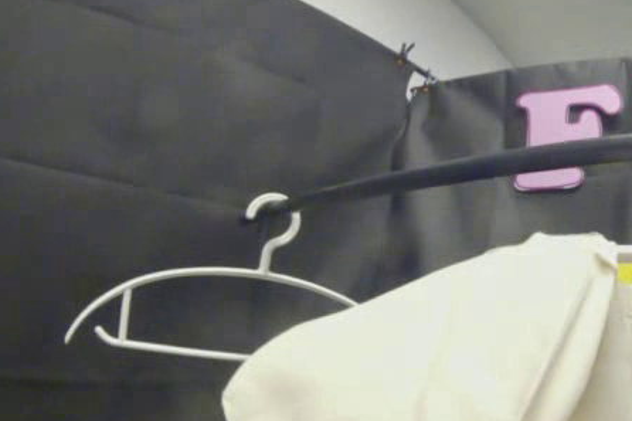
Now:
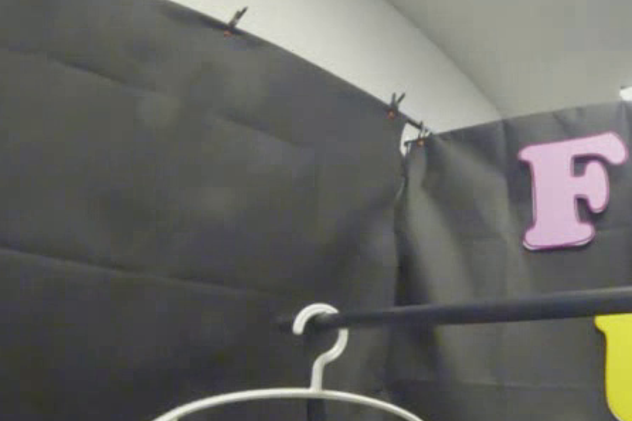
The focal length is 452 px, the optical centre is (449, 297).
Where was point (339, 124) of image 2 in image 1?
[345, 67]
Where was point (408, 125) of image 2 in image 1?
[416, 73]
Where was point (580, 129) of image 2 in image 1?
[578, 80]
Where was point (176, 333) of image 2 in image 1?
[168, 247]
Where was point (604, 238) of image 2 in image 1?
[593, 183]
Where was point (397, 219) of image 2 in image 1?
[395, 156]
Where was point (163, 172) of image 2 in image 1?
[172, 102]
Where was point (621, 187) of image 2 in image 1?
[613, 135]
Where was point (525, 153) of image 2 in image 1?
[522, 100]
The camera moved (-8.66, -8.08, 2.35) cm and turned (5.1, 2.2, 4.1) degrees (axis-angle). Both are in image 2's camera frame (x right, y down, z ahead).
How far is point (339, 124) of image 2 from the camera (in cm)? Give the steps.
Same point in image 1: (345, 67)
Lens distortion: too large to triangulate
Depth ≈ 120.6 cm
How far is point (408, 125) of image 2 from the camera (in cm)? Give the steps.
Same point in image 1: (416, 73)
Lens distortion: too large to triangulate
Depth ≈ 146.6 cm
